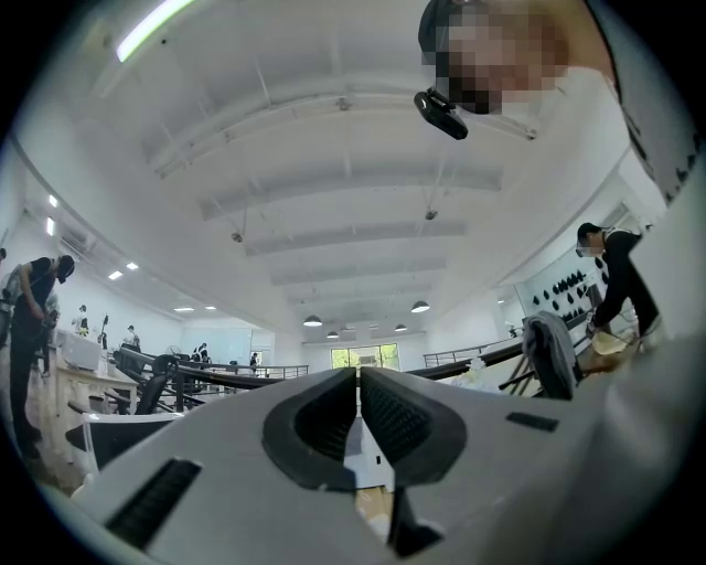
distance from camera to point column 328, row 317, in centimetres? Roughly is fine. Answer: About 677 centimetres
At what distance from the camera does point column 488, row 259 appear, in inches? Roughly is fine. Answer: About 127 inches
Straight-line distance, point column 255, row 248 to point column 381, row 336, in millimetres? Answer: About 5801 millimetres
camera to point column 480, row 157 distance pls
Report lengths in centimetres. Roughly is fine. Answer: About 190 centimetres
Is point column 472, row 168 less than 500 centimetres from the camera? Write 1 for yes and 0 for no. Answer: 1
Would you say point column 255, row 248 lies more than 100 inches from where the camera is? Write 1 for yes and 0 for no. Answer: 1
